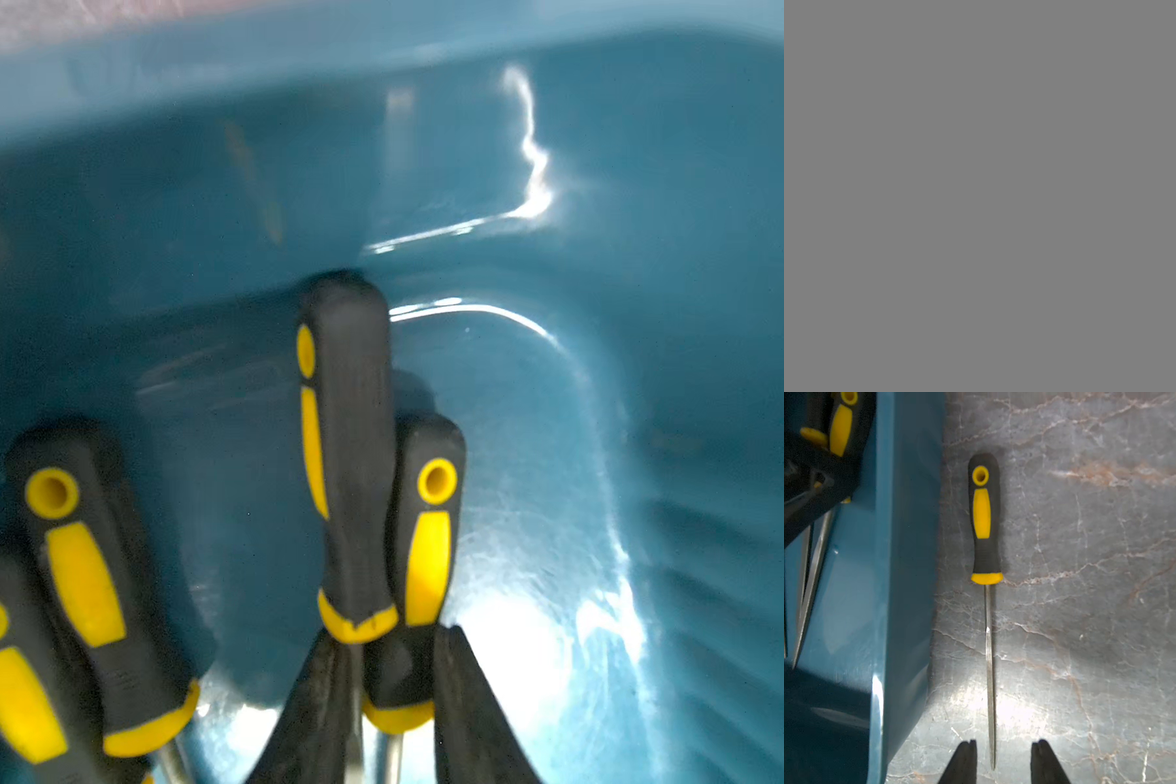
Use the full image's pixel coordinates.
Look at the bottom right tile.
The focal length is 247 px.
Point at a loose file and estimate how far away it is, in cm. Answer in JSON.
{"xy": [985, 518], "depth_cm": 12.7}
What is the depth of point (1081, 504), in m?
0.13
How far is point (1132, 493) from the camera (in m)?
0.12
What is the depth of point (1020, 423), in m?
0.13
